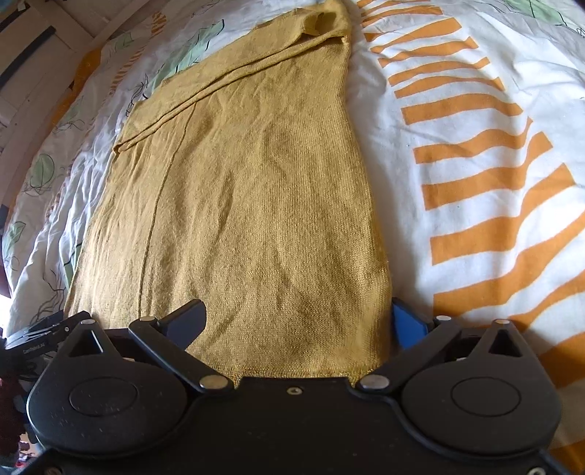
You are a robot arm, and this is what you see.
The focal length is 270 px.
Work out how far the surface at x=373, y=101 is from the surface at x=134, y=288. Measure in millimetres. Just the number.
248

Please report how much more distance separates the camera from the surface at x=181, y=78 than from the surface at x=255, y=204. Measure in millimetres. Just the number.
185

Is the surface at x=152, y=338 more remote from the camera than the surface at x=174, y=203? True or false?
false

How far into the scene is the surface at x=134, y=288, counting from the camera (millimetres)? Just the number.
206

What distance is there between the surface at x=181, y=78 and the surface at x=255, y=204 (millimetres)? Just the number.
346

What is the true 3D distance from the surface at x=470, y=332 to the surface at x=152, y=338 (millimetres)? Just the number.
106

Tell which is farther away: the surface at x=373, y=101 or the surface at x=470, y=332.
surface at x=373, y=101

